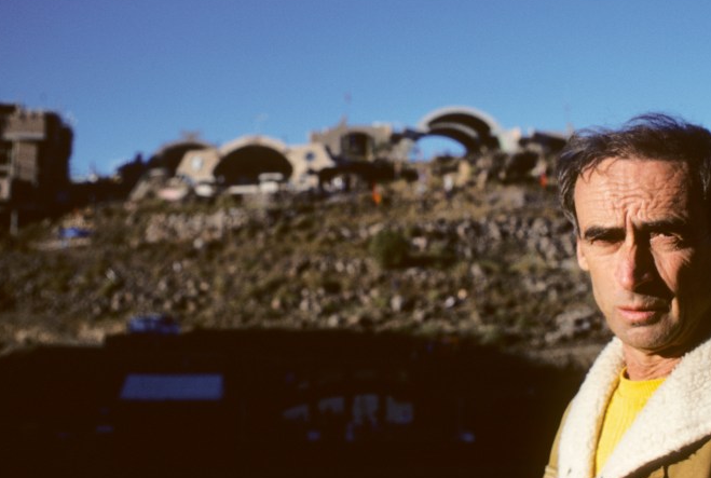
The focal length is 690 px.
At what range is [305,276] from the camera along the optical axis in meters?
25.8

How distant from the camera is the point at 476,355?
1935 cm

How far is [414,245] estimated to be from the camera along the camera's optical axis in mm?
27849

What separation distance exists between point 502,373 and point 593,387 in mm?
16448

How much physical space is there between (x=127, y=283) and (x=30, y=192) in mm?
18613

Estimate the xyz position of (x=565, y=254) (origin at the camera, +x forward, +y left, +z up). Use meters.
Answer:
(27.51, -8.46, -0.61)

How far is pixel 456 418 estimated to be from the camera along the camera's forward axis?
1604cm

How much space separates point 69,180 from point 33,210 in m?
6.69

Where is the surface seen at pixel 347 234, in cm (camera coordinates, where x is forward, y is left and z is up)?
(2933, 31, 18)

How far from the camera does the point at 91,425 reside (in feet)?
54.3

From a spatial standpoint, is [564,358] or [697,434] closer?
[697,434]

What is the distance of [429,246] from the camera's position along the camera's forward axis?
27707 mm

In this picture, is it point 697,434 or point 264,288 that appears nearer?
point 697,434

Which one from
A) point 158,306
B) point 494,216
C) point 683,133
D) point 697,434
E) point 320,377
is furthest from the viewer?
point 494,216

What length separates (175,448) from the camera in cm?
1483

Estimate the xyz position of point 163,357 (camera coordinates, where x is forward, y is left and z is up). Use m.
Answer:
(18.94, 5.13, -3.18)

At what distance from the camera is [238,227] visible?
30.9 m

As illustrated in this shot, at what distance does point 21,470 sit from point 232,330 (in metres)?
9.18

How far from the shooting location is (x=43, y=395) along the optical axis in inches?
727

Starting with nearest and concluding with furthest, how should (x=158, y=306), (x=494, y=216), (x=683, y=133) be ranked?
(x=683, y=133)
(x=158, y=306)
(x=494, y=216)

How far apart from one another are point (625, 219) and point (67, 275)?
2870cm

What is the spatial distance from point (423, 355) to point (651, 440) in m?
17.9

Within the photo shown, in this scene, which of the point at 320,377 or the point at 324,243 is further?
the point at 324,243
